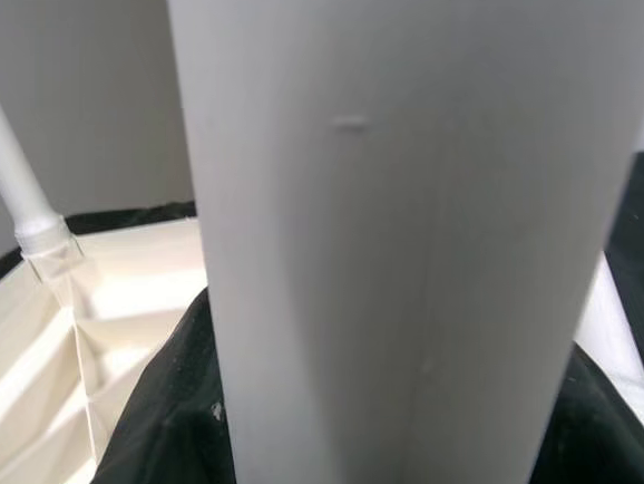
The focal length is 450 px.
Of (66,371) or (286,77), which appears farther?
(66,371)

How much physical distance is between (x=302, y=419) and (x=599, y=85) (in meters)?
0.051

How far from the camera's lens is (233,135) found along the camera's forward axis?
0.049m

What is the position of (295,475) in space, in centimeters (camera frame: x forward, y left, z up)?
(6.1, 0.4, -3.1)

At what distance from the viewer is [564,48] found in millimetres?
44

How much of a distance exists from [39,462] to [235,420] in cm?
24.1

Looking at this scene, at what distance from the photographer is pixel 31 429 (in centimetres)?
26.0

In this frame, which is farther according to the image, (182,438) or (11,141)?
(11,141)

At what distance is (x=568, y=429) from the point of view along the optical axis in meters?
0.064

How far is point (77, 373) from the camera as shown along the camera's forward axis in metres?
0.301

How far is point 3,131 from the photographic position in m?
0.408

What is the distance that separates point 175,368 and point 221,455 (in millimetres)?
13

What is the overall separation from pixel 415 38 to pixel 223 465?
59mm

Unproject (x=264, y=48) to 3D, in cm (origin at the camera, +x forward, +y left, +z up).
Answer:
(4.4, 0.6, 1.9)

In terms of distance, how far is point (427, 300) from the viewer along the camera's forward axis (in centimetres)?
5.4

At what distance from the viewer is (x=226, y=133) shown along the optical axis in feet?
0.164

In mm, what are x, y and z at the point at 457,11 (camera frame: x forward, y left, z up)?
(42, -13, 22)

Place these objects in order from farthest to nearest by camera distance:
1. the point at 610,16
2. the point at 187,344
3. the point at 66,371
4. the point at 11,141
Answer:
the point at 11,141 → the point at 66,371 → the point at 187,344 → the point at 610,16

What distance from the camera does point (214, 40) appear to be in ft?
0.151

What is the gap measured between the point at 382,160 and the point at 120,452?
0.159 feet

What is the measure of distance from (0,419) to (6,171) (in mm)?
249

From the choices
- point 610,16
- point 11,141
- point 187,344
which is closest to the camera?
point 610,16

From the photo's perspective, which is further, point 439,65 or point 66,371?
point 66,371
